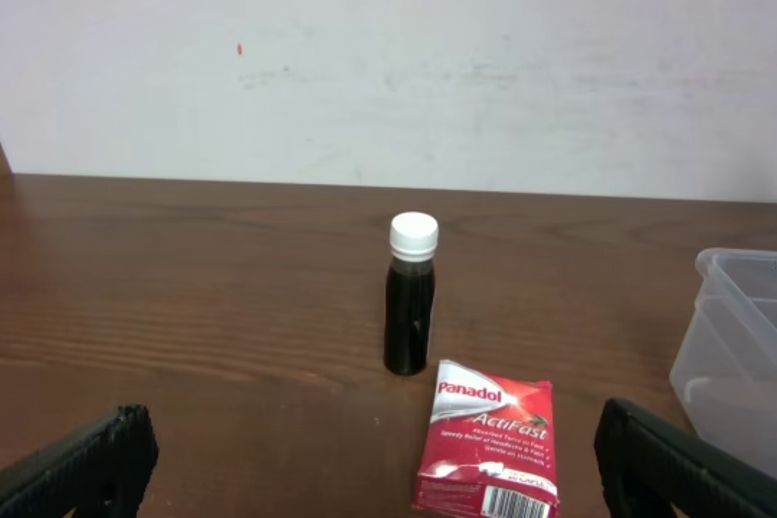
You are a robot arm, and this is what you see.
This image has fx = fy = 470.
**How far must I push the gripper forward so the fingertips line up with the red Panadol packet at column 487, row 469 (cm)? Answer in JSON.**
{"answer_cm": 9.2}

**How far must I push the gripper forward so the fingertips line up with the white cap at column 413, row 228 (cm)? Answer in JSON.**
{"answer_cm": 19.6}

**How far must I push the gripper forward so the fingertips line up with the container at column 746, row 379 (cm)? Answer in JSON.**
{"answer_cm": 12.6}

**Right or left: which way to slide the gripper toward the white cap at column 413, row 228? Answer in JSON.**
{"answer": "right"}

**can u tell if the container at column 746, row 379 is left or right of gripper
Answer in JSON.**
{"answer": "right"}

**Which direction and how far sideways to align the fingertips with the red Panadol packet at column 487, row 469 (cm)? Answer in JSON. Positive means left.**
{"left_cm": -6.2}

